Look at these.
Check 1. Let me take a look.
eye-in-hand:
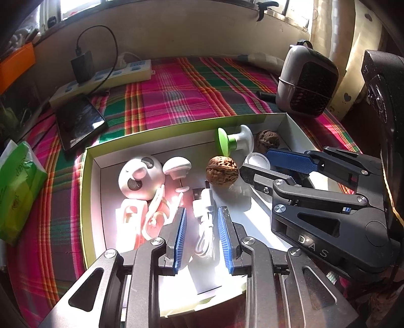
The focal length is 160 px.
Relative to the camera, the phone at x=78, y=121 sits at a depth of seventeen centimetres.
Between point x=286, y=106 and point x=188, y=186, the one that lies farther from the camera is point x=286, y=106.
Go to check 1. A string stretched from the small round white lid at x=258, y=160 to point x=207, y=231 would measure eight centimetres.
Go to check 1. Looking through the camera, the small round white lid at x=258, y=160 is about fifteen centimetres away.
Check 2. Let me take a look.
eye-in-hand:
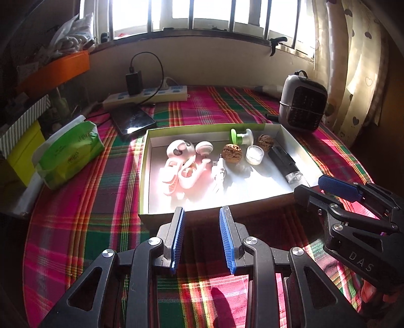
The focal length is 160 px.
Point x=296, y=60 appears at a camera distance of forty-three centimetres.
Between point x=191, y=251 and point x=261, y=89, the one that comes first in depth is point x=191, y=251.
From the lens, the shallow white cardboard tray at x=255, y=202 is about fifteen centimetres away.
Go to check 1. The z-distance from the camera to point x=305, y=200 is eight centimetres.
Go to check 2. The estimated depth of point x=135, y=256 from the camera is six centimetres.
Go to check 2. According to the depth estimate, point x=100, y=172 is twenty-one centimetres from the camera.
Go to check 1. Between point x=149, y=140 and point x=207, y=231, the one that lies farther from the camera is point x=149, y=140.
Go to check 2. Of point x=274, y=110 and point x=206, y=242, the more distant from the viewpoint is point x=274, y=110.
